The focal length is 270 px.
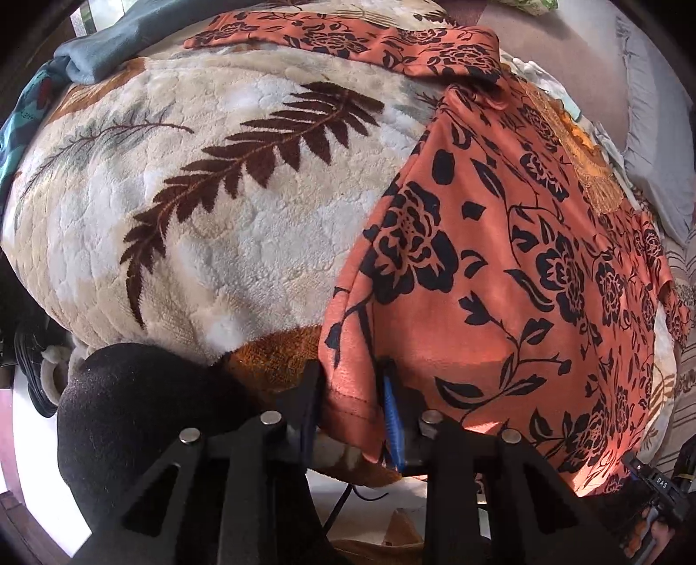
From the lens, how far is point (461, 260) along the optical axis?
0.455 feet

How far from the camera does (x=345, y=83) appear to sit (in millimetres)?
168

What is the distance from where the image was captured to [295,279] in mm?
125

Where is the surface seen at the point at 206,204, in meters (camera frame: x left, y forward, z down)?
(0.074, 0.119, -0.049)

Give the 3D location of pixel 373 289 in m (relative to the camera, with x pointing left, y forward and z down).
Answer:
(-0.011, 0.117, -0.004)

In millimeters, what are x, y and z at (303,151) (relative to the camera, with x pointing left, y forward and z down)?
(26, 138, -87)

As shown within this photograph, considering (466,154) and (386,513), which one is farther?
(386,513)

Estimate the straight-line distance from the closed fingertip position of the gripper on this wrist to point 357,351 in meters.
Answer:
0.030

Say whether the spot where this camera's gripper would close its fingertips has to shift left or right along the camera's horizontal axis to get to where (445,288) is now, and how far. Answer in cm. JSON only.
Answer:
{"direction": "right", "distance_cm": 5.2}

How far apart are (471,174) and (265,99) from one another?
0.491 feet

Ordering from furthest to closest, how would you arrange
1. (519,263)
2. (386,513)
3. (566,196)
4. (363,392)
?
1. (386,513)
2. (566,196)
3. (519,263)
4. (363,392)

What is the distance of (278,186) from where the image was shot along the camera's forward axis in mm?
130

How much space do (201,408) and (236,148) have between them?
0.459 ft

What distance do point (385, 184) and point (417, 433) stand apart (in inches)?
5.25

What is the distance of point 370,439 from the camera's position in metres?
0.102

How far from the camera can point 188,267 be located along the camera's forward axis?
0.112 meters

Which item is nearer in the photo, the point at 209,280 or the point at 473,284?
the point at 209,280

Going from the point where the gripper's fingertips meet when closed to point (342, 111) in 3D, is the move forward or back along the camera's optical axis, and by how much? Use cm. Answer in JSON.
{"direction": "forward", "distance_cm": 2.4}

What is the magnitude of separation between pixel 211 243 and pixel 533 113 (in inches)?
16.17

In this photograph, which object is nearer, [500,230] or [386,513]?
[500,230]

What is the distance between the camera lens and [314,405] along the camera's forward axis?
0.281 ft

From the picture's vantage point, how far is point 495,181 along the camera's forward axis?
15.3cm

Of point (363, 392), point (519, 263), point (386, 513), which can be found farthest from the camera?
point (386, 513)

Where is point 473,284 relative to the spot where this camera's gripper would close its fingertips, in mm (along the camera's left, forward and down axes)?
(-72, 8, -43)

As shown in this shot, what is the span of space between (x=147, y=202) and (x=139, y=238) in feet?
0.074

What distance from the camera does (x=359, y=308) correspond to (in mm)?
110

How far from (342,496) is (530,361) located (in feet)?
1.768
